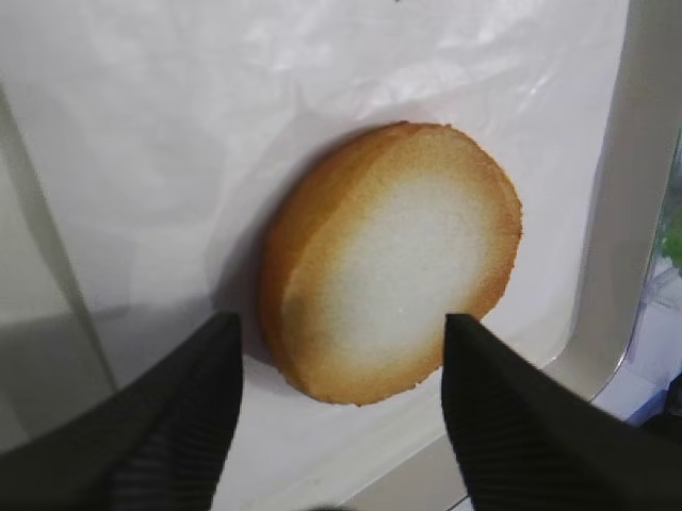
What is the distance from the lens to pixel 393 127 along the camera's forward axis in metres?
0.148

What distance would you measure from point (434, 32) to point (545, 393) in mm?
110

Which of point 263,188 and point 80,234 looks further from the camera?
point 263,188

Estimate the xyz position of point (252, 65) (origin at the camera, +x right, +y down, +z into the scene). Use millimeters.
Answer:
(-22, -40, 126)

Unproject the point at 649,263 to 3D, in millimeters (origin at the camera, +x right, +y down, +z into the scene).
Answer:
(138, 14, 236)

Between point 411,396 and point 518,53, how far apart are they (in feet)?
0.460

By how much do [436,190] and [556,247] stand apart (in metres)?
0.109

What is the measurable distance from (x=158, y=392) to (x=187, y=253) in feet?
0.193

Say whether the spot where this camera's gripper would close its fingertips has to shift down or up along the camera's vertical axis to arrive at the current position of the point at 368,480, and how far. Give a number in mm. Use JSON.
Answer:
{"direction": "down", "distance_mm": 80}

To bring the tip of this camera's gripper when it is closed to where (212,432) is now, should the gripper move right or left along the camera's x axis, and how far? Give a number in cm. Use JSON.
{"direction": "left", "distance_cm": 2.5}

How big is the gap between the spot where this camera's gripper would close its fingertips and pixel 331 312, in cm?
3.0

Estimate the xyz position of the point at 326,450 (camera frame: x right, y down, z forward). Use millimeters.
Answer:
(-6, 85, 203)

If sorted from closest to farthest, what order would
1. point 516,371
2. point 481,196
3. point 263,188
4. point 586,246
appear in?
point 516,371 → point 263,188 → point 481,196 → point 586,246

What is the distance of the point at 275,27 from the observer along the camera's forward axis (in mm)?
126

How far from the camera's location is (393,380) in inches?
7.09

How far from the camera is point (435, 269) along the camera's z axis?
17.0cm

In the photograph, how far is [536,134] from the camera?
0.198m

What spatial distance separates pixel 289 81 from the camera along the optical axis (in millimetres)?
134

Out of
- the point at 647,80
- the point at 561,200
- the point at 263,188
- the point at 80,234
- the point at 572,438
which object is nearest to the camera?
the point at 572,438

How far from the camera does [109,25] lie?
107 mm

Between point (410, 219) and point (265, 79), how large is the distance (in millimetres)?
58

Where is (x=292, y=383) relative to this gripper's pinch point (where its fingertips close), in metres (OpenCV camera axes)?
(-0.016, 0.018, 0.035)

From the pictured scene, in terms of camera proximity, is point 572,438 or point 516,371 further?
point 516,371

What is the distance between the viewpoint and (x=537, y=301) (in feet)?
0.812

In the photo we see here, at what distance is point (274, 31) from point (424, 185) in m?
0.059

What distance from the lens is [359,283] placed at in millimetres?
153

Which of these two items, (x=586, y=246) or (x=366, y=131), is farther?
(x=586, y=246)
